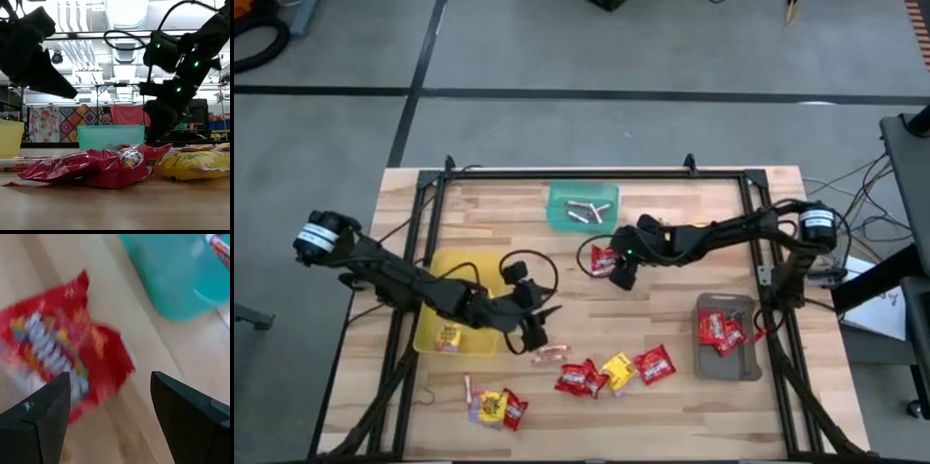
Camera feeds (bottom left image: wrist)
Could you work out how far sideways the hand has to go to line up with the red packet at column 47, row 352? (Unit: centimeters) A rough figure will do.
left: 4
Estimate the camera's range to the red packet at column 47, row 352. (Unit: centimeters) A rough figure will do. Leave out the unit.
12
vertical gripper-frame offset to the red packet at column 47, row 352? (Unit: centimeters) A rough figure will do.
up: 1
